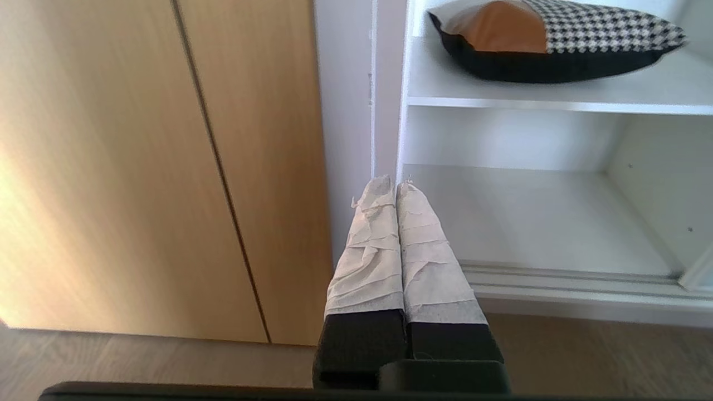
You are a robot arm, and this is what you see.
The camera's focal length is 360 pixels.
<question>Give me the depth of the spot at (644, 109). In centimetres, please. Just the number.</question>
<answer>71.0</answer>
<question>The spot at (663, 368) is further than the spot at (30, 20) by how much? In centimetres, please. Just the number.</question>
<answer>40.2</answer>
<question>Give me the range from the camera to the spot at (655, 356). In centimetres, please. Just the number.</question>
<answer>87.2</answer>
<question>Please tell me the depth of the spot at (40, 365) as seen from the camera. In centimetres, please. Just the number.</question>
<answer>86.2</answer>
